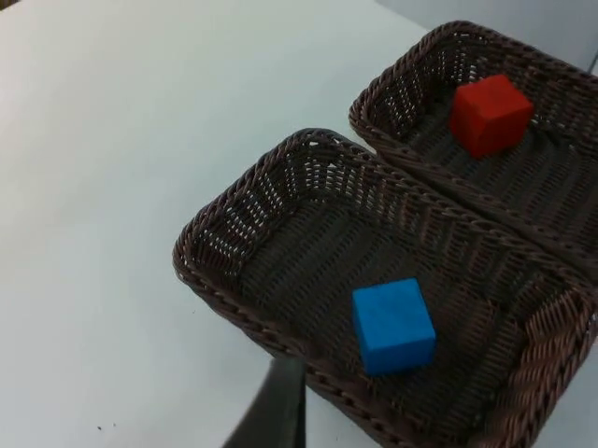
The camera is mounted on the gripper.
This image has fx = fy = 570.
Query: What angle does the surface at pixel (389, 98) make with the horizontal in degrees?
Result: roughly 74 degrees
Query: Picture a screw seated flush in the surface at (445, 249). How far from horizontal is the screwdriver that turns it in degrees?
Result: roughly 20 degrees
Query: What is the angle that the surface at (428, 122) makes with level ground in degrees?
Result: roughly 2 degrees
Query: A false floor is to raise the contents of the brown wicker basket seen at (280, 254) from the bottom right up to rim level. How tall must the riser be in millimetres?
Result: roughly 53mm
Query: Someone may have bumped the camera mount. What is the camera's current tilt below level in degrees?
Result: roughly 55 degrees
